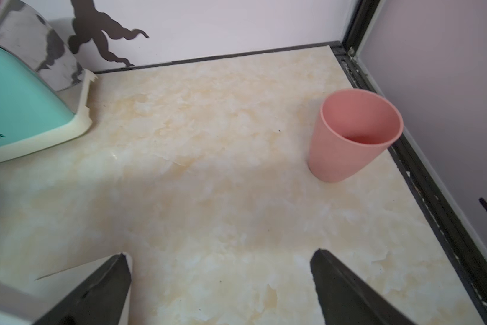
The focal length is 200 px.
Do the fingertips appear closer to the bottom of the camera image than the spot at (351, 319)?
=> Nope
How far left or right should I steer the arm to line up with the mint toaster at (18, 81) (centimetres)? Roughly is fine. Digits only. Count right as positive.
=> -30
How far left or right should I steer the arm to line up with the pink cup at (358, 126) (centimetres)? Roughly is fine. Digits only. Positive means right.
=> 17
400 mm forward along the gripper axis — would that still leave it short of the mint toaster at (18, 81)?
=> Nope
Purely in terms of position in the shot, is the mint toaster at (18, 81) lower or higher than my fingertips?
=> Higher
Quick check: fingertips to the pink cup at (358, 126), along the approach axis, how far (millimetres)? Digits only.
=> 172
